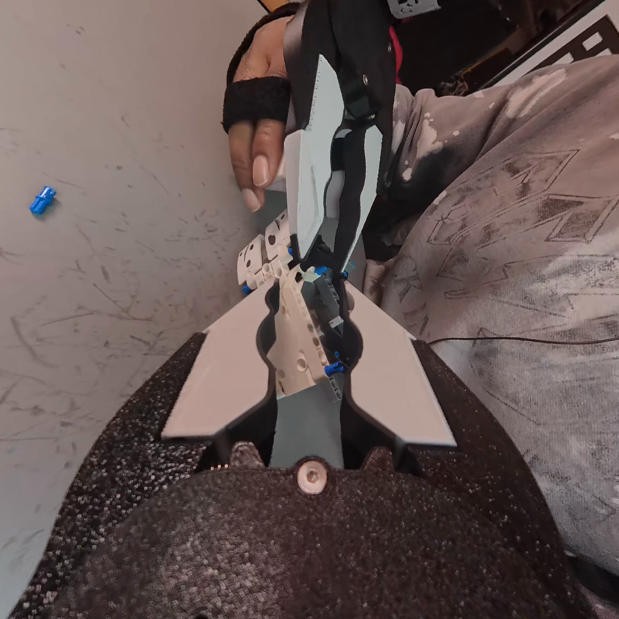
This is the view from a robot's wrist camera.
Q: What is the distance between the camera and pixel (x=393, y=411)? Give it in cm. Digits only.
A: 6.9
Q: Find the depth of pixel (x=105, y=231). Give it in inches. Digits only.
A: 5.9
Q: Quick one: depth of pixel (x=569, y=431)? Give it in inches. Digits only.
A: 6.6
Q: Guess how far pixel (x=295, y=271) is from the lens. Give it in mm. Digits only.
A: 153
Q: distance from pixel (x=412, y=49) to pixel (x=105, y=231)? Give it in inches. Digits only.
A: 49.4
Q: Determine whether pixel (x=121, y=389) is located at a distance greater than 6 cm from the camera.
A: Yes.
